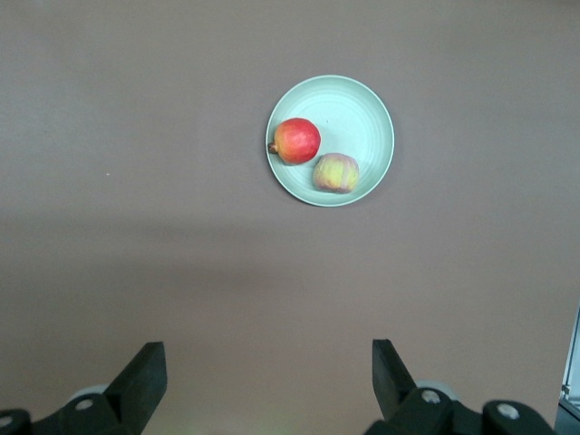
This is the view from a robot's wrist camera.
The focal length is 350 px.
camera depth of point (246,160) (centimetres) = 62.9
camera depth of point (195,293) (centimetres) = 65.2
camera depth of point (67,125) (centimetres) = 61.0
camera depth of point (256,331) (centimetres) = 66.5
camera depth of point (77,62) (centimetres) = 59.8
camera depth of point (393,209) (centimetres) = 64.8
